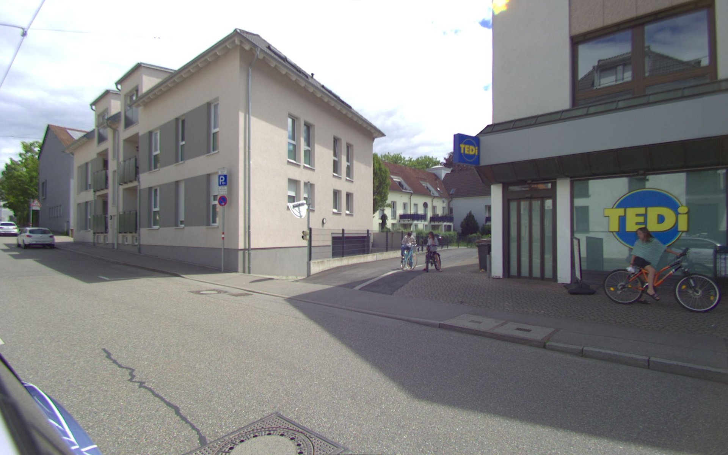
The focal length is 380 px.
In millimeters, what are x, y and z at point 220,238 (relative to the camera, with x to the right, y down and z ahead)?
(-5392, 475, 14767)

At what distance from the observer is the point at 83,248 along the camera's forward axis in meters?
25.4

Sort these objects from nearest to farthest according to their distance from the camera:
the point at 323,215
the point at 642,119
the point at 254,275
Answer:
1. the point at 642,119
2. the point at 254,275
3. the point at 323,215

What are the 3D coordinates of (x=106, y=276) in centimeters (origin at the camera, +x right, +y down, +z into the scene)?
(-875, 169, 1313)

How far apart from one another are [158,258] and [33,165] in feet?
199

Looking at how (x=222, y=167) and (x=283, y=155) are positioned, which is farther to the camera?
(x=283, y=155)

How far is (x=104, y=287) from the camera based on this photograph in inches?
405

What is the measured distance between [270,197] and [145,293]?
705cm

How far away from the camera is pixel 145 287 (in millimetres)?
10529

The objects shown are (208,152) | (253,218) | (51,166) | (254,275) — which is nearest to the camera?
(254,275)

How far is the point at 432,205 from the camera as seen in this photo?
2157 inches

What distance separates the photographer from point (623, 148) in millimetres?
7612

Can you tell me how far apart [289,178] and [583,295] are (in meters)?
12.5

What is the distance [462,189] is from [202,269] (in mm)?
49115

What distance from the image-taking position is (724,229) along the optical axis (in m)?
7.38

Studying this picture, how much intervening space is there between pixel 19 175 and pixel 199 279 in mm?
65751

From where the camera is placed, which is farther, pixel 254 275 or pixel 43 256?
pixel 43 256

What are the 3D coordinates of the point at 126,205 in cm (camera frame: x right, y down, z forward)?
(-1412, -124, 2303)

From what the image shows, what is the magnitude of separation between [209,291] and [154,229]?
1137 centimetres

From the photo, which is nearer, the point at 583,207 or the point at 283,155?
the point at 583,207

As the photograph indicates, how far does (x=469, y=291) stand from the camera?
8.90m

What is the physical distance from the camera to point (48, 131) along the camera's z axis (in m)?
49.1

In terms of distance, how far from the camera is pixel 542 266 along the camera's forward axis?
9.66 m
